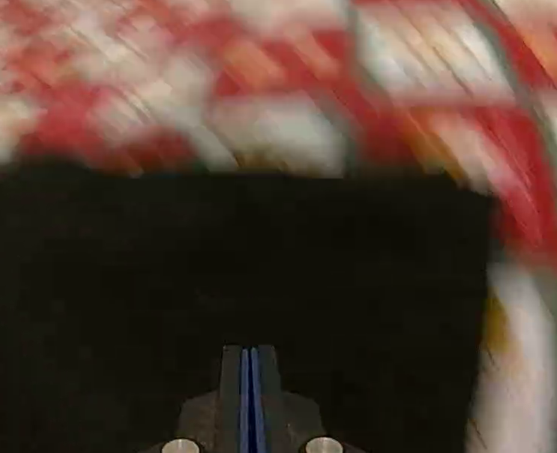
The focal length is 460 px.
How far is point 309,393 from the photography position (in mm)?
151

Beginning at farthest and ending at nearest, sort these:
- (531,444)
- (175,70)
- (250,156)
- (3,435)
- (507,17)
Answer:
(175,70) > (507,17) > (250,156) > (3,435) > (531,444)

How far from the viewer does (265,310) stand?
6.90 inches

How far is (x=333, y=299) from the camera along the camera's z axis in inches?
6.78

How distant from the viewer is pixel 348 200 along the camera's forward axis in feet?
0.643

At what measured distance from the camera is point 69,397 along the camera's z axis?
0.166 meters

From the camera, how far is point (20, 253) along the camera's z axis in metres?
0.225

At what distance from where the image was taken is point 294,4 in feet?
1.103

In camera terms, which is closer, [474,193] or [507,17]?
[474,193]

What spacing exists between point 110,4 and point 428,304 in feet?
1.716

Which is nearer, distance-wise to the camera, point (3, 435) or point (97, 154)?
point (3, 435)

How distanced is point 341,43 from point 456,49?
0.073m

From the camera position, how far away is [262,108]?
25.0 cm

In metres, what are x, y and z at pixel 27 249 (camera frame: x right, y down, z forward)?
(-0.136, 0.012, 0.225)

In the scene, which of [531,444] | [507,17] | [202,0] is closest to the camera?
[531,444]

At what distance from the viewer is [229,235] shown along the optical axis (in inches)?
7.86

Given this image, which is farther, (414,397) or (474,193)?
(474,193)

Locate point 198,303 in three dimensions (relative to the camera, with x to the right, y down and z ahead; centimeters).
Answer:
(-3.2, 3.1, 18.3)

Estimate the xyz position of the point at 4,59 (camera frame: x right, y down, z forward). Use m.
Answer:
(-0.338, -0.213, 0.476)

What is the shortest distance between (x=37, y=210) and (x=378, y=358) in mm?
206

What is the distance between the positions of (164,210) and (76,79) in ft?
0.745

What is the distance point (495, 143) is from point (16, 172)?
0.967 feet

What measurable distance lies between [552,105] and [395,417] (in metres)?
0.176
